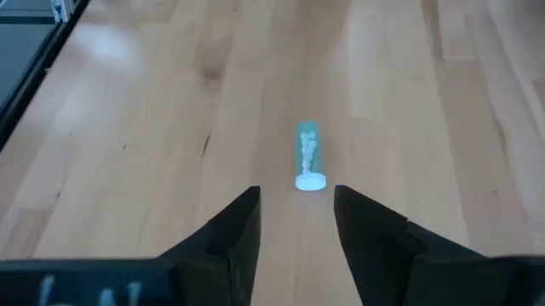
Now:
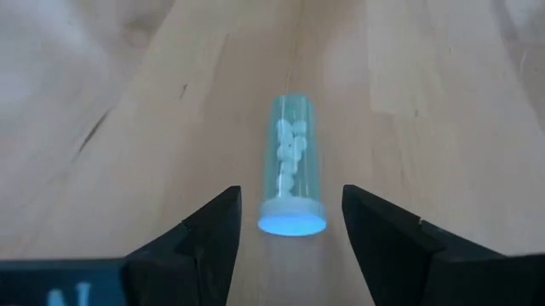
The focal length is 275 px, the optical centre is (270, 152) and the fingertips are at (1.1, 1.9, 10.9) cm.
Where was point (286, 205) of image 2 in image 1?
[308, 177]
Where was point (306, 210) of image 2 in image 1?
[317, 179]
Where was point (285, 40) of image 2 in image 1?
[300, 74]
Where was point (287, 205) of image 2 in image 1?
[308, 176]
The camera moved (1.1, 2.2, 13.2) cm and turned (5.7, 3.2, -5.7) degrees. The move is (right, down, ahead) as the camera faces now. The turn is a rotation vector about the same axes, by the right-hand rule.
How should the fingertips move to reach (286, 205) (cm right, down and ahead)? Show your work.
Same point in image 1: (308, 177)
Lens distortion: small
Corrected for the turn = (308, 177) rotated by (-5.7, -3.2, 5.7) degrees = (289, 208)
Shift in x = 289 - 286 = 3 px, too small to triangulate
Estimated depth ≈ 9.8 cm
Right of the camera = (x - centre x) × depth / focal length = (286 - 270) × 9.8 / 275 = 0.6 cm
Down from the camera = (y - centre y) × depth / focal length = (205 - 152) × 9.8 / 275 = 1.9 cm
From the fingertips = (right, down, depth) - fingertips = (0.6, 1.9, 9.8) - (1.1, 1.9, 10.9) = (-0.5, 0.0, -1.1) cm
If I closed now, would that point be between the fingertips? yes
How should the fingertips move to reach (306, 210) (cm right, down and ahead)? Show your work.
Same point in image 1: (317, 179)
Lens distortion: small
Corrected for the turn = (317, 179) rotated by (-5.7, -3.2, 5.7) degrees = (298, 210)
Shift in x = 298 - 306 = -8 px, too small to triangulate
Estimated depth ≈ 9.8 cm
Right of the camera = (x - centre x) × depth / focal length = (306 - 270) × 9.8 / 275 = 1.3 cm
Down from the camera = (y - centre y) × depth / focal length = (210 - 152) × 9.8 / 275 = 2.1 cm
From the fingertips = (right, down, depth) - fingertips = (1.3, 2.1, 9.8) - (1.1, 1.9, 10.9) = (0.2, 0.2, -1.1) cm
If I closed now, would that point be between the fingertips? yes
